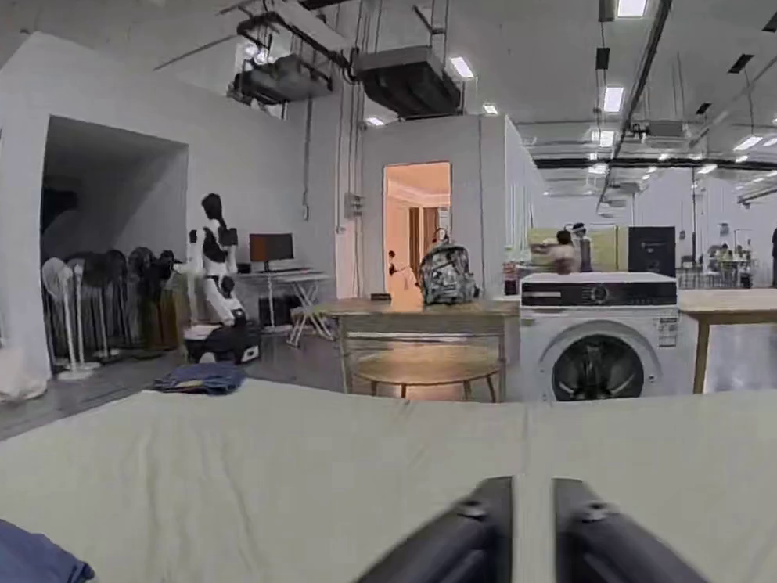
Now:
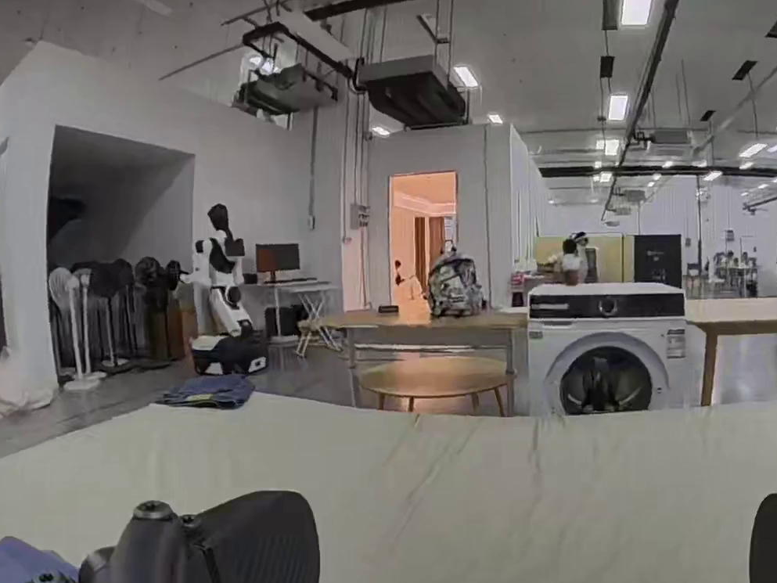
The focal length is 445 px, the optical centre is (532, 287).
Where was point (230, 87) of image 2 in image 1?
[224, 77]
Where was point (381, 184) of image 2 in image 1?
[375, 174]
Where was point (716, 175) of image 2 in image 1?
[711, 168]
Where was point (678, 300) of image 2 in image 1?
[671, 288]
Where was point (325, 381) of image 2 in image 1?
[318, 369]
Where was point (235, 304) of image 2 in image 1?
[228, 294]
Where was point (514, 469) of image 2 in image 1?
[504, 456]
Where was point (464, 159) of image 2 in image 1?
[458, 149]
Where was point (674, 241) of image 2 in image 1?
[668, 233]
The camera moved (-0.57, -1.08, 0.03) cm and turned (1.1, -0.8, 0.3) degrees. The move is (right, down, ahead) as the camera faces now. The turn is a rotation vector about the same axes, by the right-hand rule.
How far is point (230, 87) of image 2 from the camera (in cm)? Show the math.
Same point in image 1: (224, 77)
Lens distortion: too large to triangulate
Depth by eye ~ 518.2 cm
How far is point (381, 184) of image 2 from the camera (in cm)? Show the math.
Same point in image 1: (375, 174)
Lens distortion: too large to triangulate
Depth by eye ~ 679.7 cm
